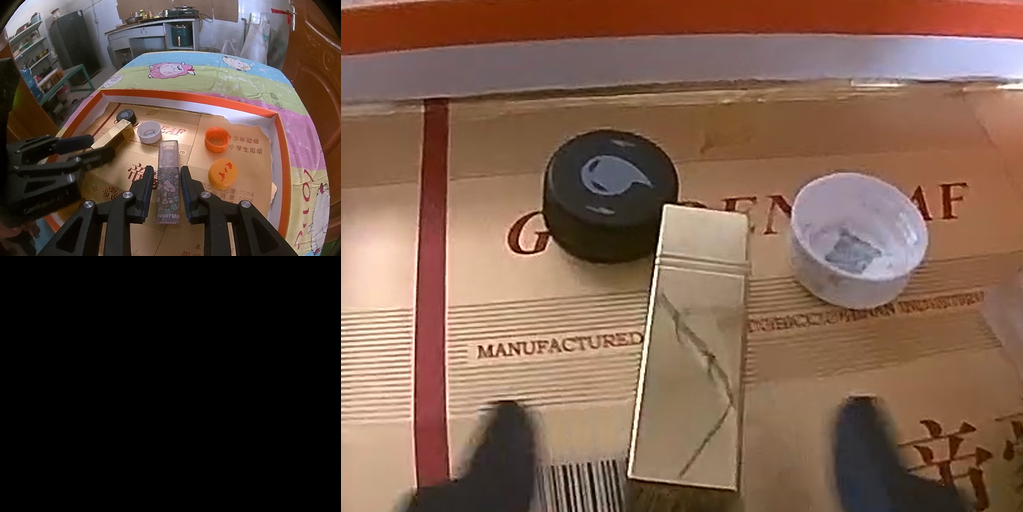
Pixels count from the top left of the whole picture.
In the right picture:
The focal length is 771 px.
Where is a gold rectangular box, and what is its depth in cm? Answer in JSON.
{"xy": [692, 357], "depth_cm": 13.1}
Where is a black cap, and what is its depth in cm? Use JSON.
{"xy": [608, 194], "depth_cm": 16.0}
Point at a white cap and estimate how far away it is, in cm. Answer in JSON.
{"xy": [858, 238], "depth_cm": 16.2}
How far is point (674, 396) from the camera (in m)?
0.13
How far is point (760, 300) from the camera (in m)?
0.16
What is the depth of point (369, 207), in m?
0.17
